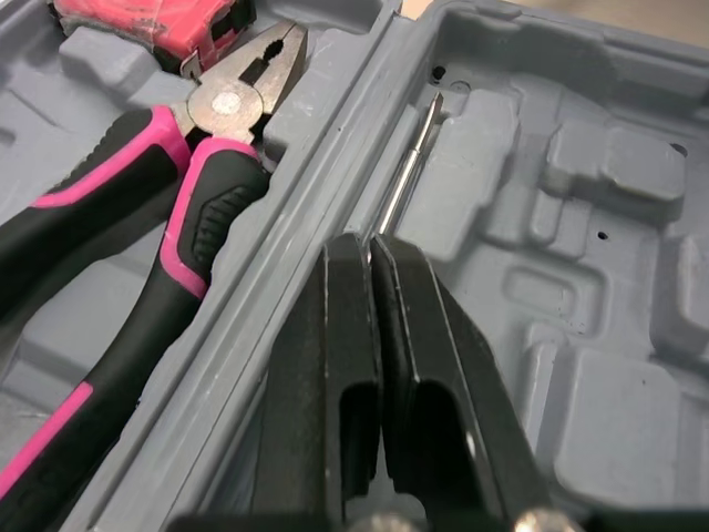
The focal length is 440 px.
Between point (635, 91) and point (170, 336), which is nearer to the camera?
point (170, 336)

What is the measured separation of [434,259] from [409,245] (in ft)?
0.043

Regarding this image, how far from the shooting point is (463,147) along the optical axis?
0.123m

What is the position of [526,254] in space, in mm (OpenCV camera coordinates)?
(44, -3, 111)

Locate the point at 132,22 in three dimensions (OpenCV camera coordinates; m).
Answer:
(-0.073, -0.080, 0.140)

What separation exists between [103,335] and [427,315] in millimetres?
83

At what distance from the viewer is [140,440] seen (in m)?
0.085

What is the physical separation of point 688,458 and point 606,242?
5.2cm

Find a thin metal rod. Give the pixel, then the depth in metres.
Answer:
(406, 166), 0.123 metres

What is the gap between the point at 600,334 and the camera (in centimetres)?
10.1

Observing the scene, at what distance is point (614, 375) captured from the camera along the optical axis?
9.0cm

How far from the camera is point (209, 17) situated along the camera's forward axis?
14.2cm

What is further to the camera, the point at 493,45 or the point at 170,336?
the point at 493,45

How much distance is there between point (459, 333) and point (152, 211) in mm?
97

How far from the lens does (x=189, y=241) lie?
104mm

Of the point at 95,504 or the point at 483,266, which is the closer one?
the point at 95,504

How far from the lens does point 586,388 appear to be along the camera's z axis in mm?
89

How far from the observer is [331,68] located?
0.136 metres
